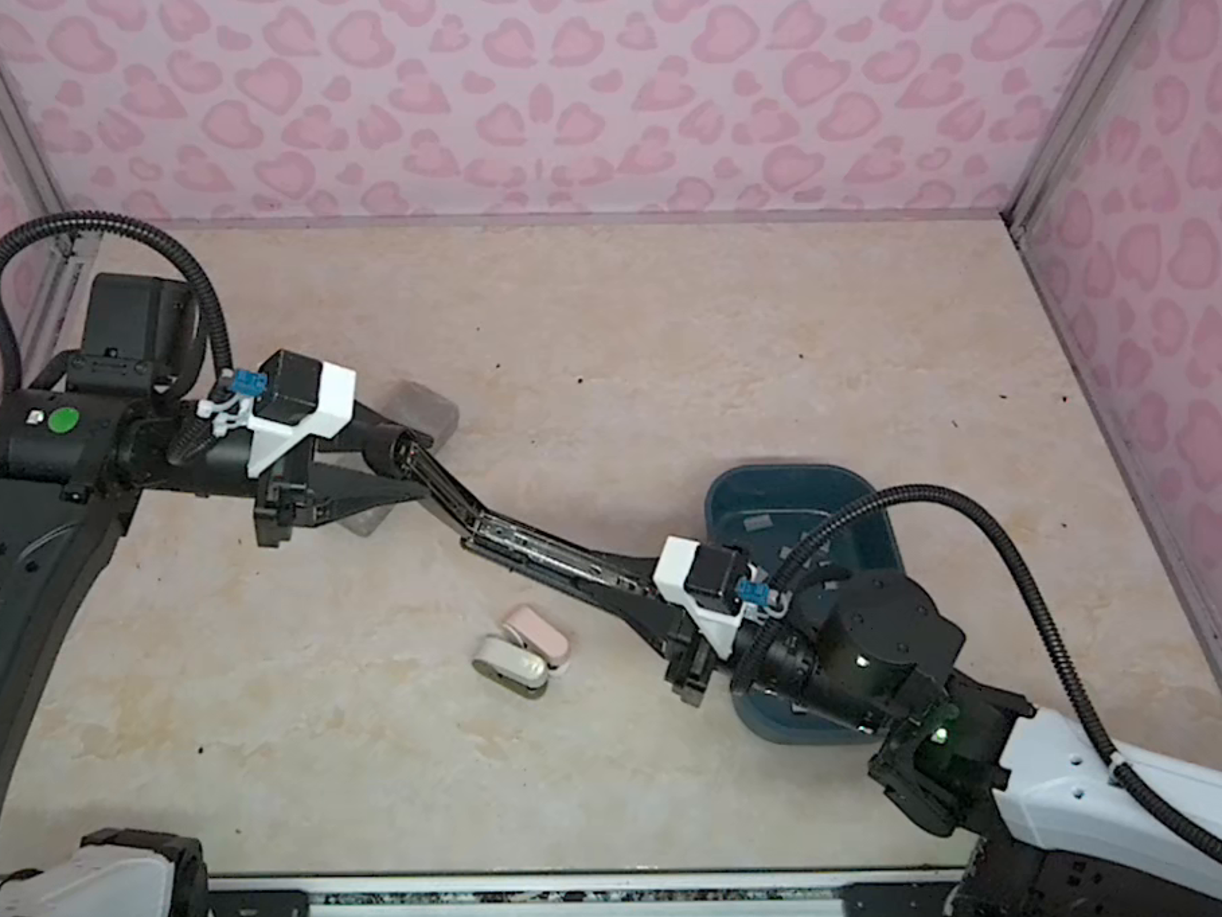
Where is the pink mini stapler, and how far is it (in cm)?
(533, 629), 87.7 cm
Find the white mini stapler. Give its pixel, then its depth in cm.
(503, 662), 86.4 cm
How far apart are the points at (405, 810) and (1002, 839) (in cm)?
44.2
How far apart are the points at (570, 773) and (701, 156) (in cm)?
70.5
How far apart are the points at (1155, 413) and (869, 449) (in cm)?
31.1
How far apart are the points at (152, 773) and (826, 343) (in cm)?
79.4
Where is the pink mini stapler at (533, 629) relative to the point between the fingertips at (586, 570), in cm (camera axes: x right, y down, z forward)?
-3.0, 9.8, 17.7
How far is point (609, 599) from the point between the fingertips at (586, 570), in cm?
2.4
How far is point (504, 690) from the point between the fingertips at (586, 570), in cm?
23.2
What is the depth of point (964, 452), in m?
1.030
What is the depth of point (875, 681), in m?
0.583
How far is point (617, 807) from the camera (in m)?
0.816
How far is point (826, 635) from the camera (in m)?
0.600
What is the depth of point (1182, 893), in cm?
51.8
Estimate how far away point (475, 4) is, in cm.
105.2
